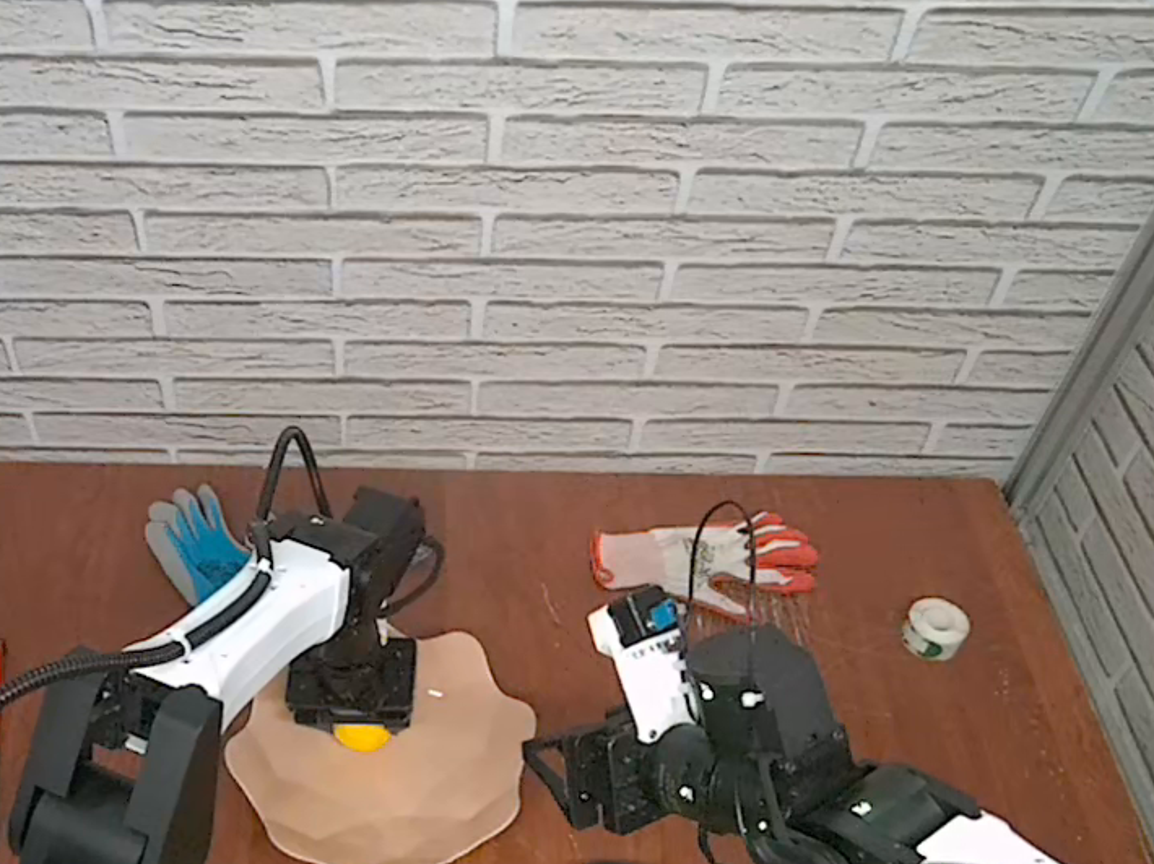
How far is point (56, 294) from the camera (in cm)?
110.9
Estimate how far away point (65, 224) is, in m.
1.055
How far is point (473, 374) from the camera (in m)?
1.184
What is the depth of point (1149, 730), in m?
1.082
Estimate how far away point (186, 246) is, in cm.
107.0
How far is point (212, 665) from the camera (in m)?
0.644
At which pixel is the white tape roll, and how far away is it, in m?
(933, 626), 1.101 m
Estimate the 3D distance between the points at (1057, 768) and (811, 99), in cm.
61.4
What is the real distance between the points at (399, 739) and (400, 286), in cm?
42.5
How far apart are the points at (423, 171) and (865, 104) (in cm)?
37.0
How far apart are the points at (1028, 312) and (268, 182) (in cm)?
73.0
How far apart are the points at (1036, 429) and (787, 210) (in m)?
0.405
